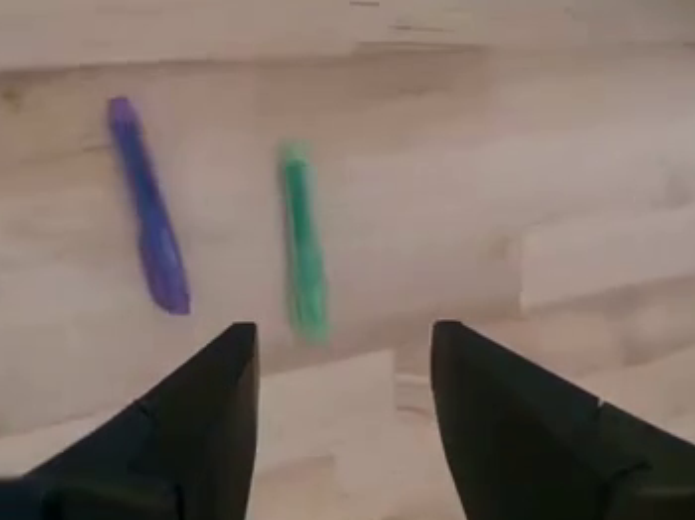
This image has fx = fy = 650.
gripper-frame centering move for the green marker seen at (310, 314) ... left 0.2 cm, then down 7.6 cm
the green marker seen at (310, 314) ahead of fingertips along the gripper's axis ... 17.0 cm
